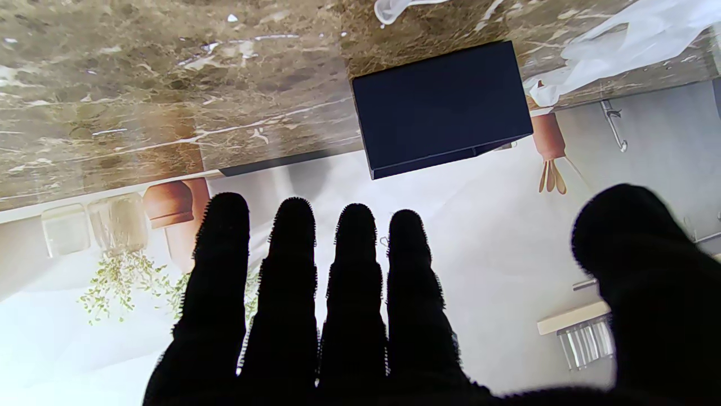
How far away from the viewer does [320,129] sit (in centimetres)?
37.8

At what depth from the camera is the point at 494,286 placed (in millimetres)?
627

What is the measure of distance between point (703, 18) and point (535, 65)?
13.3 centimetres

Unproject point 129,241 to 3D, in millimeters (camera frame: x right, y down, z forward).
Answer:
(-373, 67, 516)

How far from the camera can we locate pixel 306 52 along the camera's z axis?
19.5cm

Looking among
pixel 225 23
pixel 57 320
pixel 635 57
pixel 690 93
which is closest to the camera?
pixel 225 23

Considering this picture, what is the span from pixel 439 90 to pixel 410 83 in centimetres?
2.3

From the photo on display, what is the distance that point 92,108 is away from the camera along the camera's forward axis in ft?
0.666

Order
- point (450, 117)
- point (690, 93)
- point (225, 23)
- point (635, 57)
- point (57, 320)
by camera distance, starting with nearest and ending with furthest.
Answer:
1. point (225, 23)
2. point (450, 117)
3. point (635, 57)
4. point (57, 320)
5. point (690, 93)

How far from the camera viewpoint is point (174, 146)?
32.0cm

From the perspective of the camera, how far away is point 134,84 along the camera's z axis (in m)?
0.186

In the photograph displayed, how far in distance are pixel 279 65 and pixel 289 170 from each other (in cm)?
37.5

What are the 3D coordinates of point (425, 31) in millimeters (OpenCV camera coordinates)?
(49, -110, 199)

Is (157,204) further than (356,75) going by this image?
Yes

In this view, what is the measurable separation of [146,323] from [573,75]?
0.694 metres

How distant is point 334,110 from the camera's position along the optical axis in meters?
0.320

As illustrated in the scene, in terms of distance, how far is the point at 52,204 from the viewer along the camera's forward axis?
18.16 inches

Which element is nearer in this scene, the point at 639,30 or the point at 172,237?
the point at 639,30

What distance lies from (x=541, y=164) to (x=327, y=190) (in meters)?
0.470

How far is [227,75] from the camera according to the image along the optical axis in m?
0.200

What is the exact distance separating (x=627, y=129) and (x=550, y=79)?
55.5 centimetres

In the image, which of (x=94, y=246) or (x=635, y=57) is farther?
(x=94, y=246)

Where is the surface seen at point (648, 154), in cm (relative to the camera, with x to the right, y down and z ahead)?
(68.3, -10.8, 69.4)
